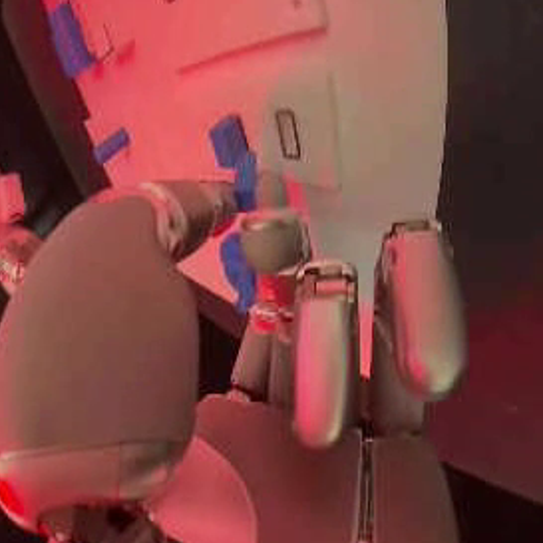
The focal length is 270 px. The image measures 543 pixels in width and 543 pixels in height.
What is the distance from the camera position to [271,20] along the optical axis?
0.338ft

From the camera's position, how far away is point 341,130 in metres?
0.125

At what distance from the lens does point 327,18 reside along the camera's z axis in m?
0.095

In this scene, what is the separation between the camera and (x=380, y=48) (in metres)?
0.093

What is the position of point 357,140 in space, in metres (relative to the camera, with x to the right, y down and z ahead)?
(0.044, -0.050, 0.125)

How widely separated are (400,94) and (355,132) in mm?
28

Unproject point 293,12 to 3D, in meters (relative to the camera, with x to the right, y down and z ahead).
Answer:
(0.014, -0.089, 0.097)

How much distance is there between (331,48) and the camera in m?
0.103

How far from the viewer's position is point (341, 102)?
0.117 meters

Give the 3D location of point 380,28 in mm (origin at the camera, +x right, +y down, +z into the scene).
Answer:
(48, -76, 88)

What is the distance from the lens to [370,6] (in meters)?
0.084

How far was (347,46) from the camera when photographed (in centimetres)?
9.9

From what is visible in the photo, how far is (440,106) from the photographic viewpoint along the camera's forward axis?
0.094 meters
